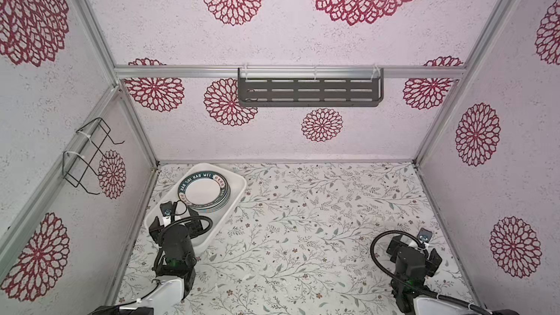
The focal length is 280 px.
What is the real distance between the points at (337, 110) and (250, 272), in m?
0.695
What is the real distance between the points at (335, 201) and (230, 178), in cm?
43.2
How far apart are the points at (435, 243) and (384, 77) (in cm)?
60.2
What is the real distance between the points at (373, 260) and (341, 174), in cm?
53.4
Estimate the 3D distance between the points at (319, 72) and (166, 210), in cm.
66.4
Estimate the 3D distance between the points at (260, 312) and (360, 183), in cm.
65.6
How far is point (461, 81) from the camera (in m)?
0.971
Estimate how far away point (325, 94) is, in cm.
96.4
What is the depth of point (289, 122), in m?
1.146
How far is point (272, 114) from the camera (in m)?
1.115
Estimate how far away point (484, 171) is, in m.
0.909
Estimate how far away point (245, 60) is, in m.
0.936
